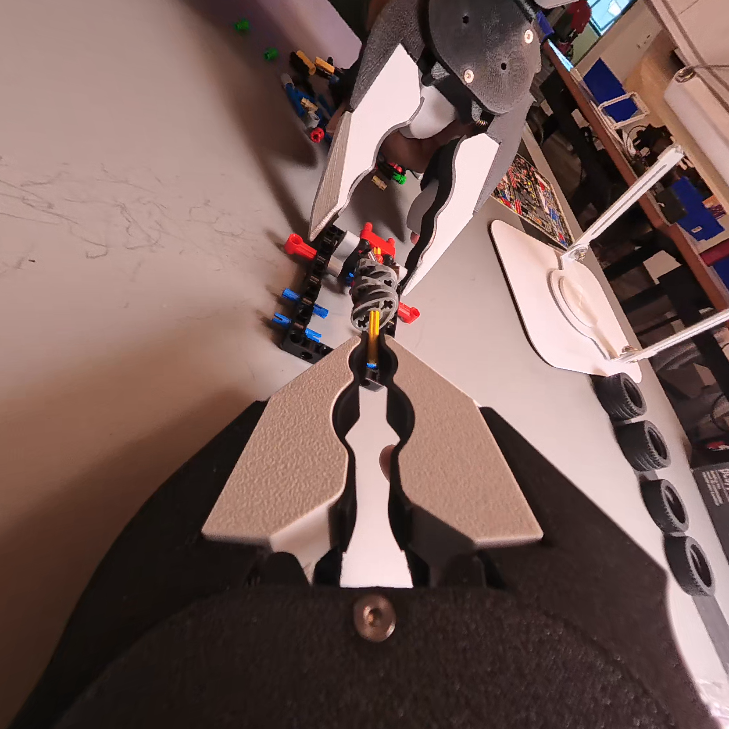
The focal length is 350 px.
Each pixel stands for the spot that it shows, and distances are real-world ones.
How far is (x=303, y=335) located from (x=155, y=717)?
0.14 m

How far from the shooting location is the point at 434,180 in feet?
0.76

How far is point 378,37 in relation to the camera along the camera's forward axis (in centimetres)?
17.1

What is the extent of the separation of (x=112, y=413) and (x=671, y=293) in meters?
1.82

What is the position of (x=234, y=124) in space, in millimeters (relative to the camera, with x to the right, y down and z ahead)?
(-76, -141, 214)

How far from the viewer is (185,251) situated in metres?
0.16

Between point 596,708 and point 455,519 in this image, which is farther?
point 455,519

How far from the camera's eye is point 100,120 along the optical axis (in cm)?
16.7

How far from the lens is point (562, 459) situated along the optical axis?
25.3 cm

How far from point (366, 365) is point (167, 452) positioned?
76mm

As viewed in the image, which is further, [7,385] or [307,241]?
[307,241]

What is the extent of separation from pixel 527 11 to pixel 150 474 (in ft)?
0.91

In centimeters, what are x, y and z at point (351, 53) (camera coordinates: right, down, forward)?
(-1.2, -29.9, 34.5)

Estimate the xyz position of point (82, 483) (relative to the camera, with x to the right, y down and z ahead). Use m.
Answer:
(-0.085, 0.036, 0.110)

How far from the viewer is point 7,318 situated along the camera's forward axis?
0.387ft

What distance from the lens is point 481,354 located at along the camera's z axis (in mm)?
253

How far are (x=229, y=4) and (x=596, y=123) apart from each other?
1855 mm

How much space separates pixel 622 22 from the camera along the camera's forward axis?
12.571 feet

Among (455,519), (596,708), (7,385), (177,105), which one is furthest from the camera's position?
(177,105)

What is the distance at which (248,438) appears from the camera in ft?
0.28

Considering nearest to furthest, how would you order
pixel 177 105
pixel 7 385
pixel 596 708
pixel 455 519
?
pixel 596 708 < pixel 455 519 < pixel 7 385 < pixel 177 105

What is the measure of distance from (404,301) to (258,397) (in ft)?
0.40
